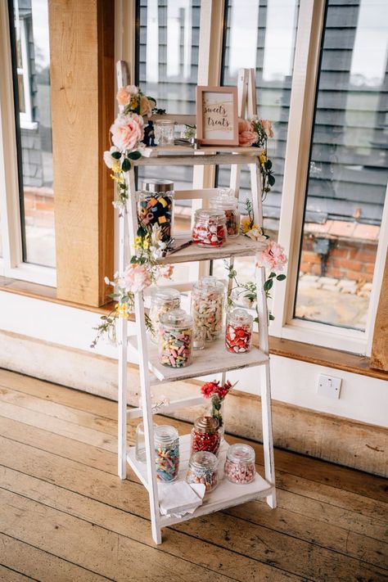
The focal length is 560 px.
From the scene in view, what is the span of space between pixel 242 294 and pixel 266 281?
0.55 metres

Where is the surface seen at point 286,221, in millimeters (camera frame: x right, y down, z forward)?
(406, -304, 2463)

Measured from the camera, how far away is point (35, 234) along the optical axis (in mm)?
3129

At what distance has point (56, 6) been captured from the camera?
2.48 meters

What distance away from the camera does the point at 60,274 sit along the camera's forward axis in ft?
9.42

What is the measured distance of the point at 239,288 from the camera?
277cm

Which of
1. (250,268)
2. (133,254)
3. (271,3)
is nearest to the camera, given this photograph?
(133,254)

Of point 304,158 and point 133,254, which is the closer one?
point 133,254

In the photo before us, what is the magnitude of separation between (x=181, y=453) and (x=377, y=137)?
1513mm

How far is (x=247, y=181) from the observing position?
263 centimetres

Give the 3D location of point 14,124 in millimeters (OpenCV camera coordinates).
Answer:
(-924, -859, 2900)

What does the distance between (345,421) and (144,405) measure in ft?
3.14

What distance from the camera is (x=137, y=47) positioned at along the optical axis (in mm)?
2609

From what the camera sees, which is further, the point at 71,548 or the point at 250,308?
the point at 250,308

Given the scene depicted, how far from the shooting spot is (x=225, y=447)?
93.3 inches

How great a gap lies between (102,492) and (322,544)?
861 millimetres

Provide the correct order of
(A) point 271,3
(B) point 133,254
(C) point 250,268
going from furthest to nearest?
(C) point 250,268 > (A) point 271,3 > (B) point 133,254

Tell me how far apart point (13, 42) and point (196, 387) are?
1.93 metres

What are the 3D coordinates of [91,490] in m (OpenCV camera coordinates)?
(-0.41, 0.80, 2.25)

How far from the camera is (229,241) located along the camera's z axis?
2.06 m

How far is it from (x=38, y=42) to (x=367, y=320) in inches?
81.5

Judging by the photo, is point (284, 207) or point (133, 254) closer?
point (133, 254)

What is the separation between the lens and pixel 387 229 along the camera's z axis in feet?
7.41
